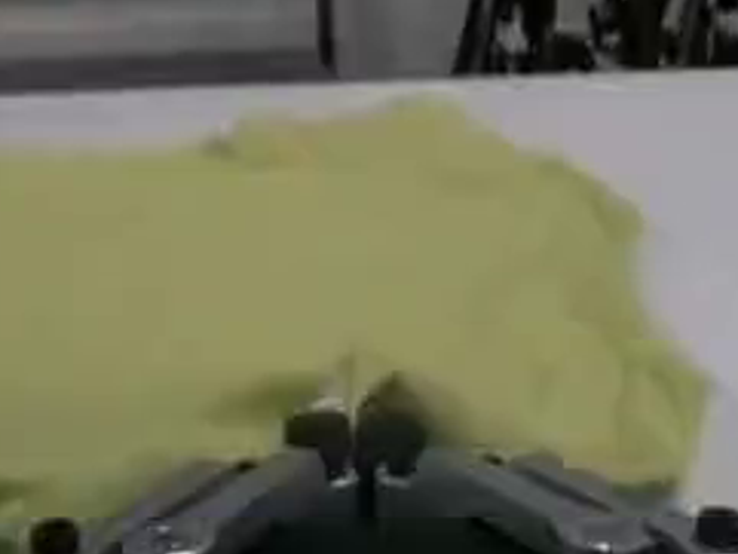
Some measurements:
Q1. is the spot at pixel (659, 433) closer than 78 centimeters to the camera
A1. yes

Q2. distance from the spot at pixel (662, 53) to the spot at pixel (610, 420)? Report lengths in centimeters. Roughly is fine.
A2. 103 centimeters

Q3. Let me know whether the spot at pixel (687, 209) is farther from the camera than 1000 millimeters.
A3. no

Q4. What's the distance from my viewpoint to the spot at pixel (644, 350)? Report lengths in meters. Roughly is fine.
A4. 0.46 meters

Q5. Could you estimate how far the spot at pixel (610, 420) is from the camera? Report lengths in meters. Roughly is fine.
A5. 0.41 meters

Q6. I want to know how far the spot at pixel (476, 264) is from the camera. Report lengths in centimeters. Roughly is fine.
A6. 53 centimeters

